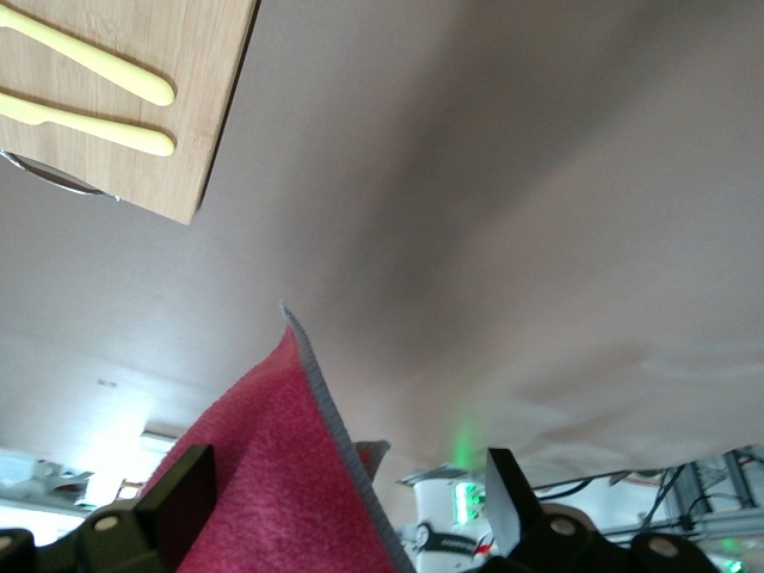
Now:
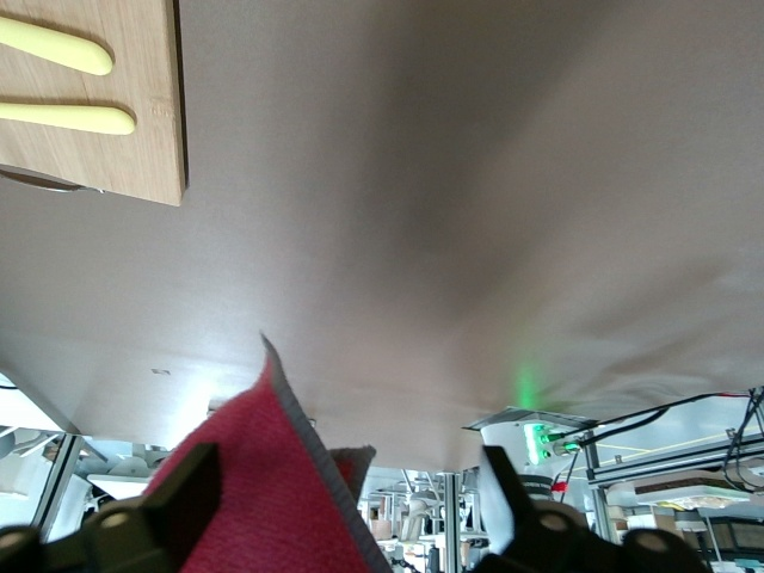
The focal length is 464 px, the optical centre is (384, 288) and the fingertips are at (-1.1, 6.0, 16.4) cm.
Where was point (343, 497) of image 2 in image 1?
[363, 482]
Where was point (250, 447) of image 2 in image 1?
[271, 420]
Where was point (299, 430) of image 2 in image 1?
[324, 411]
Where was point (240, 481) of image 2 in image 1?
[260, 458]
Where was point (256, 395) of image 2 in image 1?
[280, 368]
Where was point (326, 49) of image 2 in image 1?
[356, 121]
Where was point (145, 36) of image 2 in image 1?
[209, 83]
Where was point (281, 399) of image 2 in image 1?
[308, 376]
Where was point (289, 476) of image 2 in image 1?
[312, 456]
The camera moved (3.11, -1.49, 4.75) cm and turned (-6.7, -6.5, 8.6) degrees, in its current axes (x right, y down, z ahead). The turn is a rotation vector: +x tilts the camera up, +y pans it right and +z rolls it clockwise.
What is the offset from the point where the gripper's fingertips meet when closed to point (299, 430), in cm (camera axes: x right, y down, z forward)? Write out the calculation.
In image 1: (324, 411)
Lens distortion: small
With the camera's turn undone = (324, 411) rotated by (6.7, 6.5, -8.6) degrees = (392, 357)
Shift in x = 392 - 299 = 93 px
Pixels from centre = 392 - 384 = 8 px
Depth = (focal length * move right - pixels from centre * move ahead) / shift = (464 * 3.11 - 8 * 4.75) / 93 = (1443.04 - 38) / 93 = 1405.04 / 93 = 15.1 cm
Right of the camera = (x - centre x) * depth / focal length = (299 - 384) * 15.1 / 464 = -2.8 cm
Down from the camera = (y - centre y) * depth / focal length = (430 - 288) * 15.1 / 464 = 4.6 cm
Offset = (right, down, depth) - fingertips = (-2.8, 4.6, 15.1) - (-1.1, 6.0, 16.4) = (-1.7, -1.4, -1.3) cm
Between the fingers? maybe
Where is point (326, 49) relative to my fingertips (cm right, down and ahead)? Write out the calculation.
In image 1: (356, 121)
Lens distortion: small
With the camera's turn undone = (356, 121) rotated by (6.7, 6.5, -8.6) degrees = (378, 60)
Shift in x = 378 - 326 = 52 px
Pixels from centre = 378 - 384 = -6 px
Depth = (focal length * move right - pixels from centre * move ahead) / shift = (464 * 3.11 - (-6) * 4.75) / 52 = (1443.04 - (-28.5)) / 52 = 1471.54 / 52 = 28.3 cm
Right of the camera = (x - centre x) * depth / focal length = (326 - 384) * 28.3 / 464 = -3.5 cm
Down from the camera = (y - centre y) * depth / focal length = (49 - 288) * 28.3 / 464 = -14.6 cm
Offset = (right, down, depth) - fingertips = (-3.5, -14.6, 28.3) - (-1.1, 6.0, 16.4) = (-2.4, -20.6, 11.9) cm
Between the fingers? no
